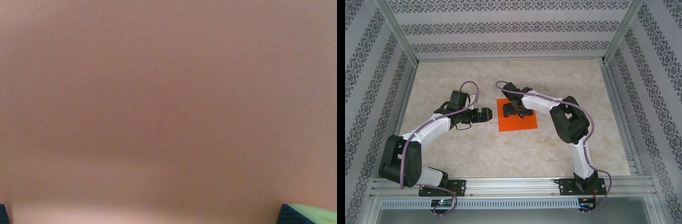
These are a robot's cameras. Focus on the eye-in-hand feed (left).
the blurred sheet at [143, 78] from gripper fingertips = 1.8 inches
